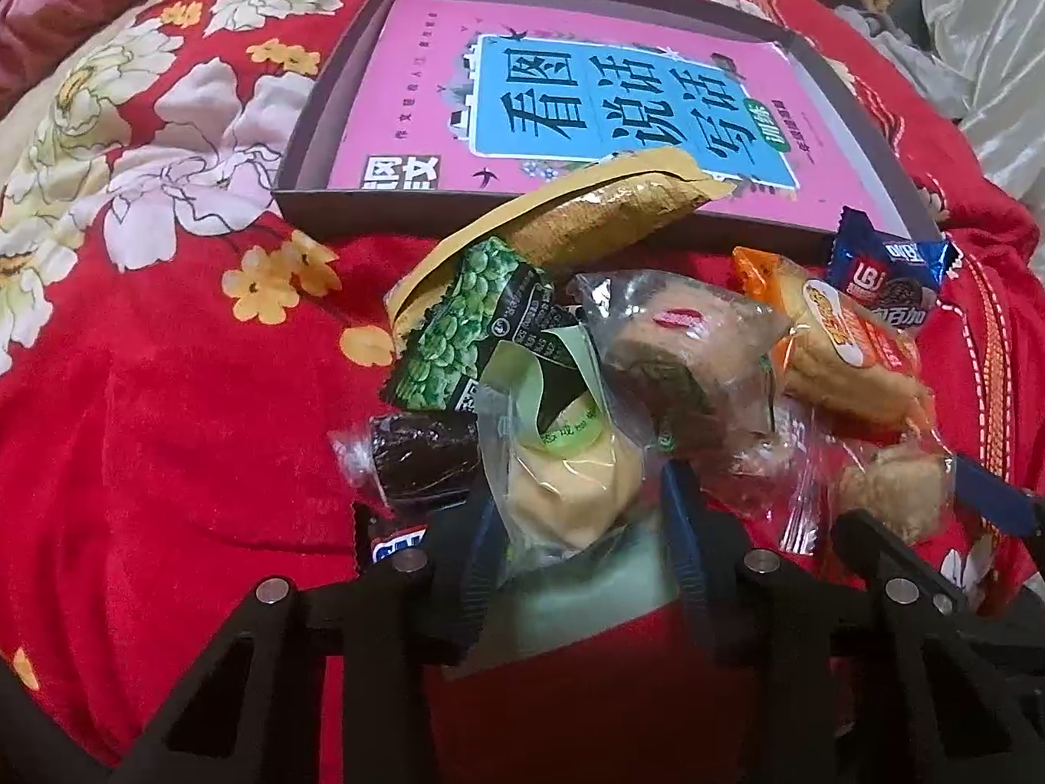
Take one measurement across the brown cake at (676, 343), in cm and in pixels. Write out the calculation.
True size ≈ 4.1 cm
Edge pixels: (660, 434), (688, 278)
Size in pixels = √((688 − 660)² + (434 − 278)²) = 158 px
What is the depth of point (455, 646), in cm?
6.1
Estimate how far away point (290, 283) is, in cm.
13.1
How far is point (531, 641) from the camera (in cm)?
11.1
